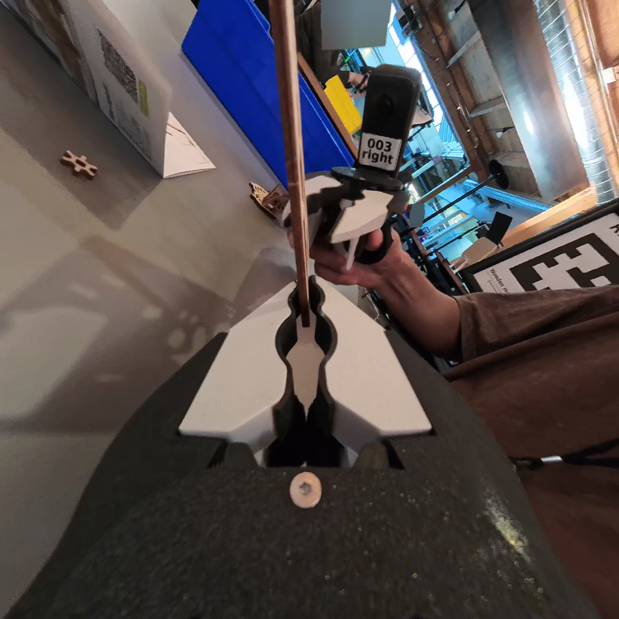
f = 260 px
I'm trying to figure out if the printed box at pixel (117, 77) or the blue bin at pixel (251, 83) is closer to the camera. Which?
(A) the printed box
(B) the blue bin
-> (A)
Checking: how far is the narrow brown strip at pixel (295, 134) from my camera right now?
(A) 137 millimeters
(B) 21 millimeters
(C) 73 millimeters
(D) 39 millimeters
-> (C)
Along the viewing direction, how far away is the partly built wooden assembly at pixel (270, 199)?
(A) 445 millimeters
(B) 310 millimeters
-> (B)
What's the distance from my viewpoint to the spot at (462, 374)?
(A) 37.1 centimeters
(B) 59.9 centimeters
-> (A)
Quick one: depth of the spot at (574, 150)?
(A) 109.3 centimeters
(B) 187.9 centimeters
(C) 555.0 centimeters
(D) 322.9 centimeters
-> (D)
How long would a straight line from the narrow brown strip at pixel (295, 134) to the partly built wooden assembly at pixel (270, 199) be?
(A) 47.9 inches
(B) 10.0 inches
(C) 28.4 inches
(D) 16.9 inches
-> (B)
